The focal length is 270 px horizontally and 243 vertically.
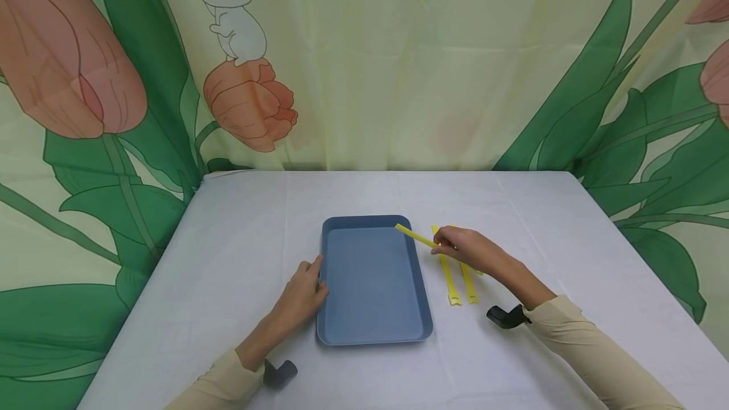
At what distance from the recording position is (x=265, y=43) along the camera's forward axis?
1.701ft

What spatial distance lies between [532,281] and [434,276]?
6.91 inches

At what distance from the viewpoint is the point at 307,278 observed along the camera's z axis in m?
0.421

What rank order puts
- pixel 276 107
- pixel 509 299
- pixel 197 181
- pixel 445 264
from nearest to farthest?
1. pixel 509 299
2. pixel 445 264
3. pixel 276 107
4. pixel 197 181

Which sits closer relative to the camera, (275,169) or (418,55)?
(418,55)

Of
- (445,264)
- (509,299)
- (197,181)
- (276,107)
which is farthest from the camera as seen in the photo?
(197,181)

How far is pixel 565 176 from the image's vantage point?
755 millimetres

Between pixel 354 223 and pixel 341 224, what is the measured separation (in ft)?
0.093

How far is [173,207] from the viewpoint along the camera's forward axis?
0.615 metres

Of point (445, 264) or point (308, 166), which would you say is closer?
point (445, 264)

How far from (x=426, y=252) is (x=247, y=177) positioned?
514 mm

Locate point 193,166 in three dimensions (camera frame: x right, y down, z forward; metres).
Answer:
(-0.434, -0.111, 0.687)

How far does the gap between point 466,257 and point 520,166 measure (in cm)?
48.9

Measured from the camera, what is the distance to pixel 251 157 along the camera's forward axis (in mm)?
749

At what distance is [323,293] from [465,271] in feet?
0.943

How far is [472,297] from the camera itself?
1.628ft

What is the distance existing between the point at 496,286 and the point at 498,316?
0.313ft

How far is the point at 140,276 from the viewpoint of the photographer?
0.511 m

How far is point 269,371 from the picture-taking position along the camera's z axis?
0.387 meters

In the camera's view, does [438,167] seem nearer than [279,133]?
No

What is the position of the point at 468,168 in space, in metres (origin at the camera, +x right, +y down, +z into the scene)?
(0.318, -0.119, 0.783)

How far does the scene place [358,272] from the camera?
52.2 centimetres

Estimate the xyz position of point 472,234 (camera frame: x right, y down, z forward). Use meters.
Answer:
(0.189, 0.055, 0.452)
